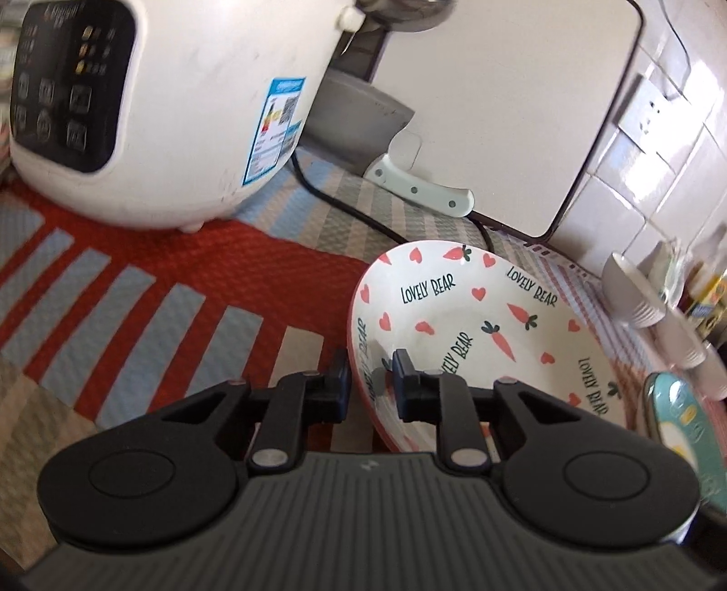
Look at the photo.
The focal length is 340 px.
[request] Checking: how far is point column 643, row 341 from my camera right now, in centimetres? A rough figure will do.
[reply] 36 cm
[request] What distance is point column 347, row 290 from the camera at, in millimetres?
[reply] 214 mm
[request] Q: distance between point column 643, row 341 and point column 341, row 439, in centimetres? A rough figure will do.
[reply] 47 cm
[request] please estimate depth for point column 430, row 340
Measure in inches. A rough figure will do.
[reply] 8 in
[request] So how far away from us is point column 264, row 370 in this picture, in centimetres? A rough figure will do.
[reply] 15 cm
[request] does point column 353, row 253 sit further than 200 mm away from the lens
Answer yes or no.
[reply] yes
